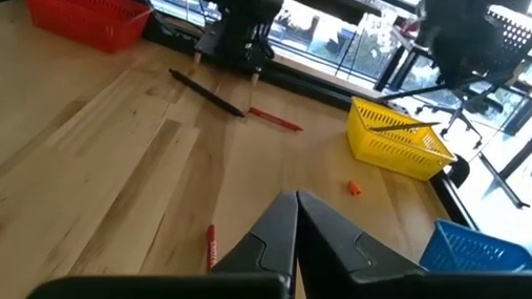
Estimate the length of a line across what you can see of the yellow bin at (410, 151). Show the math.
True span ≈ 16.0 cm
Edge pixels: (347, 125), (454, 160)
Apparent span = √((454 - 347)² + (160 - 125)²) = 113 px
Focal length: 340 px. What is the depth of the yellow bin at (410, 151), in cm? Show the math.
Depth = focal length · true span / apparent span = 340 · 16.0 / 113 = 48.1 cm
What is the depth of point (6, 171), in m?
0.281
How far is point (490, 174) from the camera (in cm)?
287.1
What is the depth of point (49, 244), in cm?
24.3
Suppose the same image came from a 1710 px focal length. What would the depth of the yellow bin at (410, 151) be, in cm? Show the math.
Depth = focal length · true span / apparent span = 1710 · 16.0 / 113 = 242.1 cm
